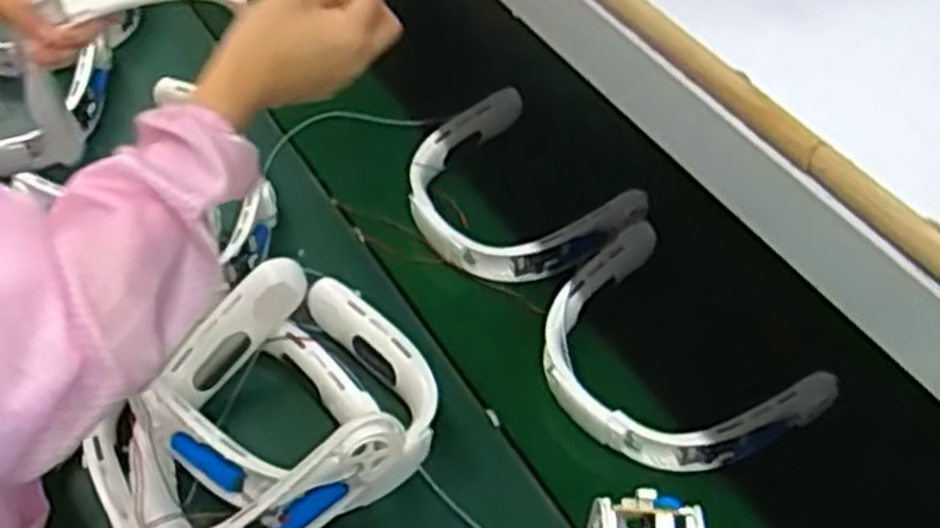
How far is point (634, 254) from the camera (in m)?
0.817
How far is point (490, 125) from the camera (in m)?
0.951
